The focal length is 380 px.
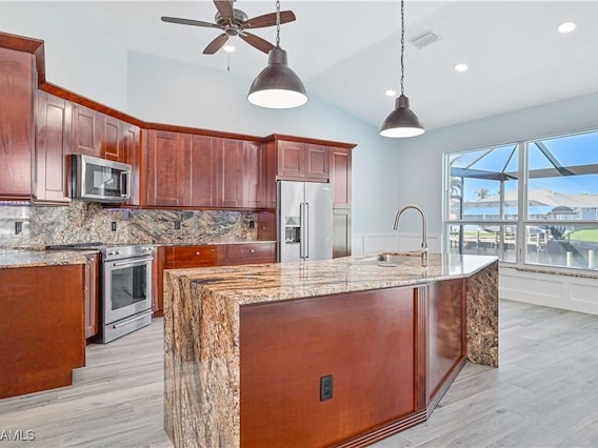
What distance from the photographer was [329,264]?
8.34ft

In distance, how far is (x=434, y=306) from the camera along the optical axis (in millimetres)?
2517

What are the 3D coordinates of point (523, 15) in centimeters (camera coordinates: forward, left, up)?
(382, -227, 211)

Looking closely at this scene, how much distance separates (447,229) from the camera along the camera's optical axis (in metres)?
6.64

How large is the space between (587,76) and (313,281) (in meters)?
4.76

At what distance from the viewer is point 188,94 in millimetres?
5313

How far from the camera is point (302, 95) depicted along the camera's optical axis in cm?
226

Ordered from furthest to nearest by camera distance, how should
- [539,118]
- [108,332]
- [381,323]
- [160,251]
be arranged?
[539,118] → [160,251] → [108,332] → [381,323]

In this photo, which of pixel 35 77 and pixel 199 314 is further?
pixel 35 77

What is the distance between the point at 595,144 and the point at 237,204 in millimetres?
4819

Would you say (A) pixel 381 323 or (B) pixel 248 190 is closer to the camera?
(A) pixel 381 323

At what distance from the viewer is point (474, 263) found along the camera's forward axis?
2814 mm

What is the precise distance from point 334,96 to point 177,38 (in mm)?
2741

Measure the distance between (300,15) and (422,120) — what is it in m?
3.22

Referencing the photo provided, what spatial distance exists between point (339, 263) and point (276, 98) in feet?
3.83

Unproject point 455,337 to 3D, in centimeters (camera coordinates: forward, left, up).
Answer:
(301, -125, -90)

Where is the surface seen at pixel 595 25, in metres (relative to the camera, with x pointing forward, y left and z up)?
(3.76, -2.95, 1.97)

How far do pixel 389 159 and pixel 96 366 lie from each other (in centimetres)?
595

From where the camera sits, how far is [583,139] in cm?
502

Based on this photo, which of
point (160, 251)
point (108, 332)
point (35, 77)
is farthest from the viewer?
point (160, 251)

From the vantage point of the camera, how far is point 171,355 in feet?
6.52

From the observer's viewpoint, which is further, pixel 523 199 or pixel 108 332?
pixel 523 199

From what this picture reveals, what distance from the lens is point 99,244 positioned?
171 inches
